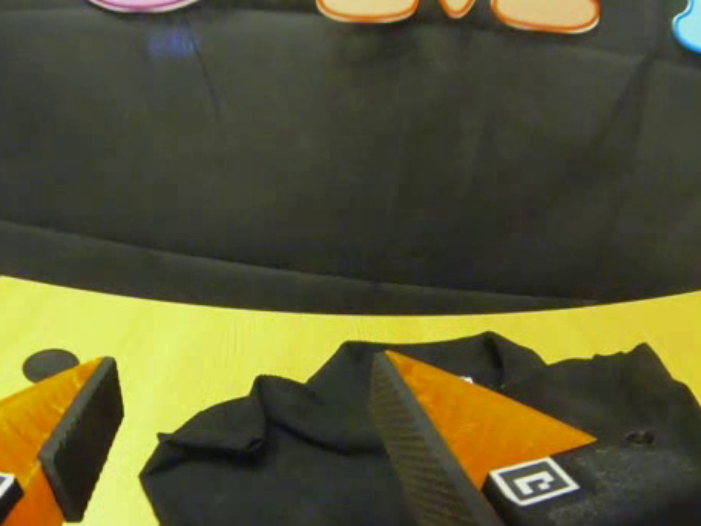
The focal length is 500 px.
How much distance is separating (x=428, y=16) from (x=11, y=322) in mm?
562

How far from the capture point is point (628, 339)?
45.9cm

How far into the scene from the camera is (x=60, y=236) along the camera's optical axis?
1.987 feet

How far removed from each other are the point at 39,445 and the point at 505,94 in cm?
53.7

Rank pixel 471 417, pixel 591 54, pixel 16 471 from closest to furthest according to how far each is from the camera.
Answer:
pixel 16 471, pixel 471 417, pixel 591 54

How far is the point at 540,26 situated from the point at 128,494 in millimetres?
613

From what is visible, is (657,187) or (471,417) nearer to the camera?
(471,417)

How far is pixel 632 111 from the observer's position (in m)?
0.489

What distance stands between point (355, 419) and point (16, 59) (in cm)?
62.3

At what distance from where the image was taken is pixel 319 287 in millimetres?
623

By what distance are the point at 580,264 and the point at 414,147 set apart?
0.280 m

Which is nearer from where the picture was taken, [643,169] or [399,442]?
[399,442]

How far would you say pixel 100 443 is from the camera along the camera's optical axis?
0.114 metres

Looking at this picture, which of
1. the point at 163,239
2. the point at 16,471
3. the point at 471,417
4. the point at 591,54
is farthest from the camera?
the point at 163,239

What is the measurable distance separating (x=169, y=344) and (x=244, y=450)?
16.3 centimetres

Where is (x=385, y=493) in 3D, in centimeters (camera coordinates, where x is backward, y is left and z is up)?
(-27.5, -2.9, -16.5)

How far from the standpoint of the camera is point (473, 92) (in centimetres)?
49.7

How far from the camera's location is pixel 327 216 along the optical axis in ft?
1.900

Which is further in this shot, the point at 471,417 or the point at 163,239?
the point at 163,239

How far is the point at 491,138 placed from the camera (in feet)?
1.699

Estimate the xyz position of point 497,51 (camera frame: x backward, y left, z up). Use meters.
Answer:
(-0.472, -0.173, 0.249)

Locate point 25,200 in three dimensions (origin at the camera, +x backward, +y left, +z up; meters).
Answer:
(-0.573, 0.456, 0.080)

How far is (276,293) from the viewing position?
63.2cm
